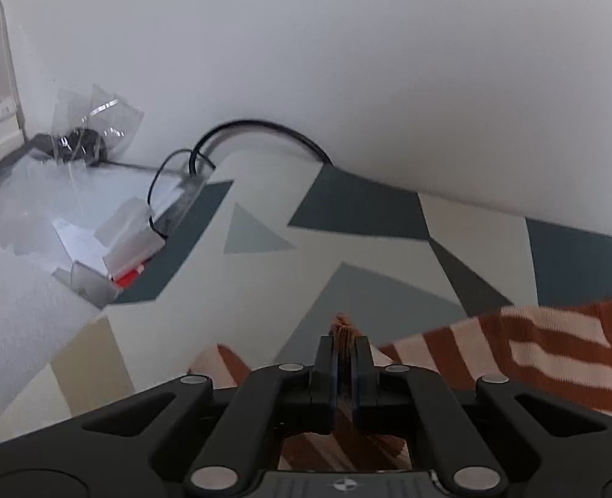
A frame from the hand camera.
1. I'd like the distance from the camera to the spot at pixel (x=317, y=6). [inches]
12.5
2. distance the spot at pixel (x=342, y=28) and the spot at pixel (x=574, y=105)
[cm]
19.1
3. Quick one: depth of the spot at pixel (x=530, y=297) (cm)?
27.0
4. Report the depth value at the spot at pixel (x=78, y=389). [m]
0.227
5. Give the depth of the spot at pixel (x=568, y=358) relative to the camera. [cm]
21.5
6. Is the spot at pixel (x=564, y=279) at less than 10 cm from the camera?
no
